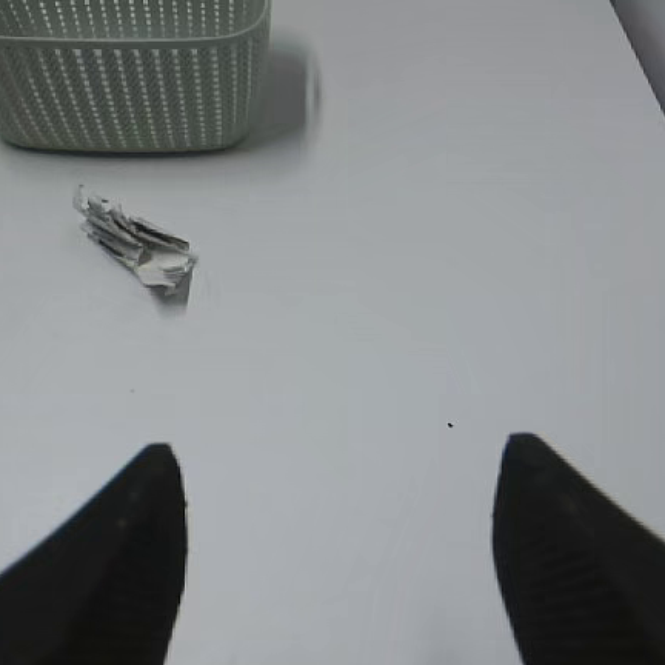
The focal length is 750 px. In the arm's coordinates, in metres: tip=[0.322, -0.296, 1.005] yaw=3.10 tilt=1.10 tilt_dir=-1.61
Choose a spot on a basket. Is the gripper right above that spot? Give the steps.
Basket: pixel (103, 79)
Spot straight below the gripper: below the image
Gap right in the image: about -0.134 m
Gap up in the image: about 0.346 m
Image right, in the arm's axes = (cos(yaw), sin(yaw)) = (cos(3.10), sin(3.10)) = (-0.999, 0.042)
Image up, in the arm's axes = (-sin(yaw), cos(yaw)) = (-0.042, -0.999)
Move = gap right * image right + gap up * image up = -0.134 * (-0.999, 0.042) + 0.346 * (-0.042, -0.999) = (0.119, -0.351) m
Target = tip + move = (0.322, -0.296) + (0.119, -0.351) = (0.441, -0.647) m
Length of the move = sqrt(0.119^2 + (-0.351)^2) = 0.371 m
Lined up (within 0.02 m)? 0.371 >= 0.02, so no
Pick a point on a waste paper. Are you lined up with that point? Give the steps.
Waste paper: pixel (136, 248)
Spot straight below the gripper: below the image
Gap right in the image: about -0.117 m
Gap up in the image: about 0.263 m
Image right, in the arm's axes = (cos(yaw), sin(yaw)) = (cos(3.10), sin(3.10)) = (-0.999, 0.042)
Image up, in the arm's axes = (-sin(yaw), cos(yaw)) = (-0.042, -0.999)
Move = gap right * image right + gap up * image up = -0.117 * (-0.999, 0.042) + 0.263 * (-0.042, -0.999) = (0.106, -0.268) m
Target = tip + move = (0.322, -0.296) + (0.106, -0.268) = (0.428, -0.564) m
Length of the move = sqrt(0.106^2 + (-0.268)^2) = 0.288 m
Lined up (within 0.02 m)? 0.288 >= 0.02, so no
